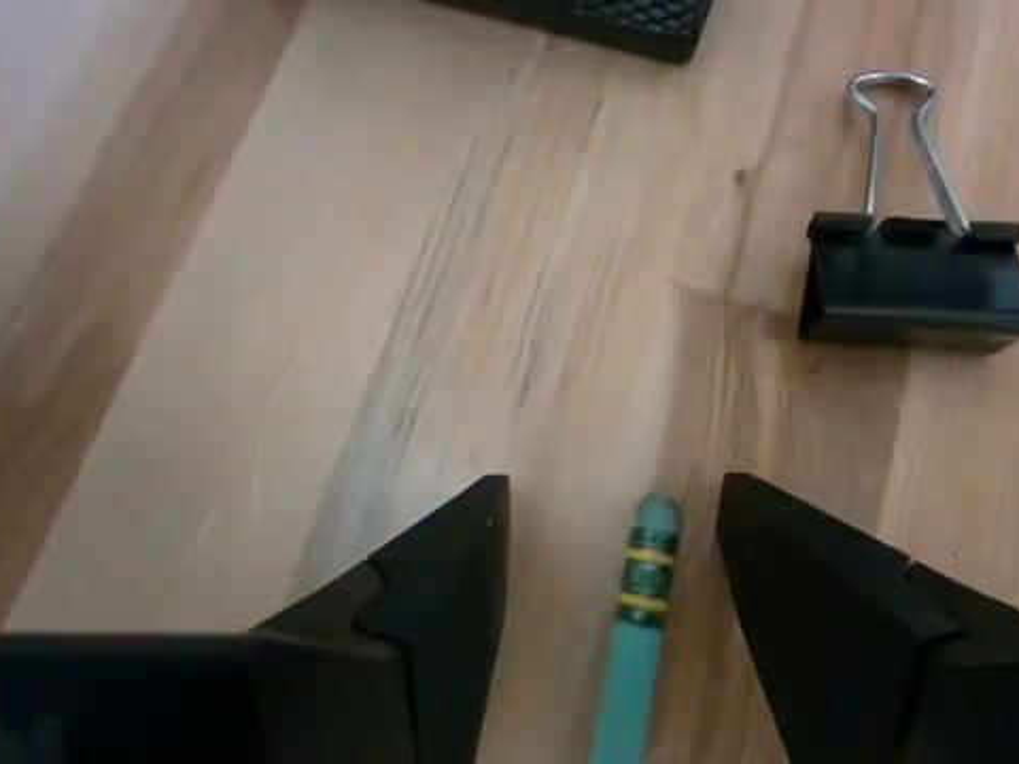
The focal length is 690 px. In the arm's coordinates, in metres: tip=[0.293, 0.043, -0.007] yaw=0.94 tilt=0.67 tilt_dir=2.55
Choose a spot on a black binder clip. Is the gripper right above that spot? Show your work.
Black binder clip: at (920, 276)
Where the gripper would land: (621, 511)
Error right in the picture ≈ 0.048 m
Error up in the picture ≈ 0.034 m
Picture right, in the arm's axes = (cos(yaw), sin(yaw)) = (cos(0.94), sin(0.94)) = (0.590, 0.808)
Picture up, in the arm's axes = (-sin(yaw), cos(yaw)) = (-0.808, 0.590)
Move = error right * picture right + error up * picture up = 0.048 * (0.590, 0.808) + 0.034 * (-0.808, 0.590) = (0.001, 0.059) m
Goal = tip + move = (0.293, 0.043) + (0.001, 0.059) = (0.294, 0.102) m
Length of the move = sqrt(0.001^2 + 0.059^2) = 0.059 m
Lined up (within 0.02 m)? 0.059 >= 0.02, so no
